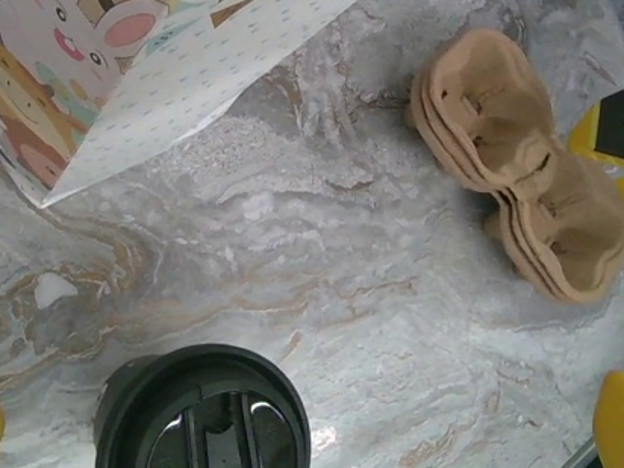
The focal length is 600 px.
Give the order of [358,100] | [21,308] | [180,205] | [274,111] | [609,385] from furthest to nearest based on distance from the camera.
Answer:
1. [358,100]
2. [274,111]
3. [180,205]
4. [21,308]
5. [609,385]

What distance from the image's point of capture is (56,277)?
32.2 centimetres

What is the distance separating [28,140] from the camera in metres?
0.232

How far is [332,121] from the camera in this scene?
41.9 centimetres

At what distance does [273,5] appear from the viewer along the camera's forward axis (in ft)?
0.545

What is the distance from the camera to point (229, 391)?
9.24 inches

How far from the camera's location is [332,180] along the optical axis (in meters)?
0.414

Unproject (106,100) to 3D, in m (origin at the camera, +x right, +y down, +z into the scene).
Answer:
(-0.057, -0.037, 0.160)

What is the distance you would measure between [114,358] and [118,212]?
0.082m

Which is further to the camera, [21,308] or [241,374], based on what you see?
[21,308]

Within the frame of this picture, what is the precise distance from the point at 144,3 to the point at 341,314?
12.41 inches

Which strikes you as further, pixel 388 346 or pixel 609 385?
pixel 388 346

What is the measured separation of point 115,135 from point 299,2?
83mm

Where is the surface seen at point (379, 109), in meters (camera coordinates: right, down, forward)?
(0.050, -0.093, 0.441)

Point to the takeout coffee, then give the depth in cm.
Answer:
(200, 450), 23.0 cm

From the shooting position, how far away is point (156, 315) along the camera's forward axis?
13.68 inches

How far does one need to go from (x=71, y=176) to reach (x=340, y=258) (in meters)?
0.204

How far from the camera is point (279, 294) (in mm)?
387
